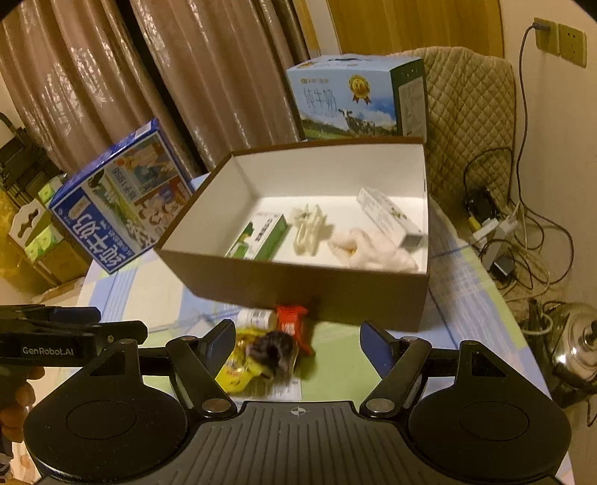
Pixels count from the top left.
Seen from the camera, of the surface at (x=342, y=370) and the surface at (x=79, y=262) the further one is the surface at (x=79, y=262).
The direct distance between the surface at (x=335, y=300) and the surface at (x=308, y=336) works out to 8 centimetres.
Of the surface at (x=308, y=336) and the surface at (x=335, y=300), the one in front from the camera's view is the surface at (x=335, y=300).
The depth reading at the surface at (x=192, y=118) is 135 centimetres.
